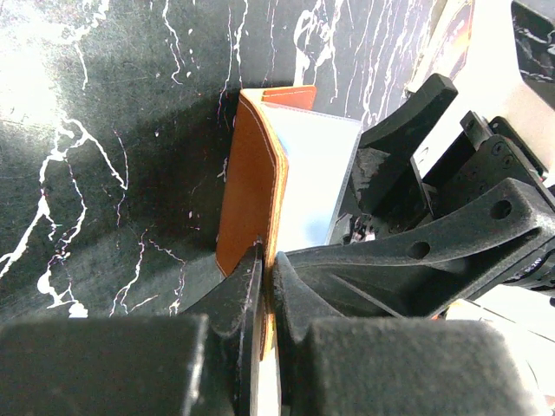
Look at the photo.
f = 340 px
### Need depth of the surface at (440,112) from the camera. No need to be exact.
Looks like 19 centimeters.

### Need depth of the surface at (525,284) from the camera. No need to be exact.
Looks like 19 centimeters.

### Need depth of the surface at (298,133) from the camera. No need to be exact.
Looks like 15 centimeters.

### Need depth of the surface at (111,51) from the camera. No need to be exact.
Looks like 12 centimeters.

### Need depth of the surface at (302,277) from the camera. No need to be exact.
Looks like 17 centimeters.

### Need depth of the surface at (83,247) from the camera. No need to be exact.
Looks like 14 centimeters.

